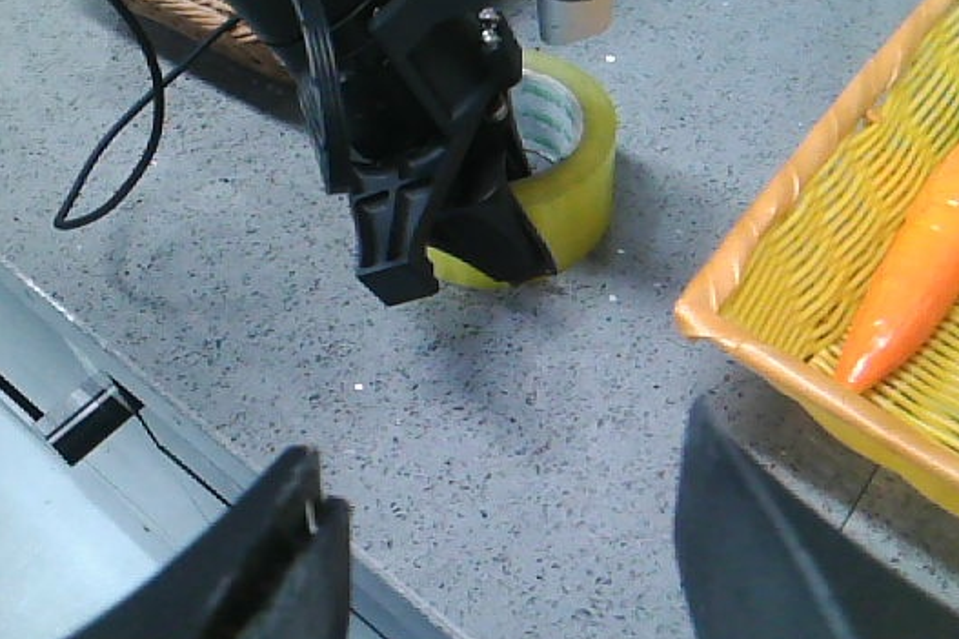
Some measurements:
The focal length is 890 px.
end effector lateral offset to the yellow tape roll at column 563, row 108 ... right 3 centimeters
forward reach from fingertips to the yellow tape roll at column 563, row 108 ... 31 centimeters
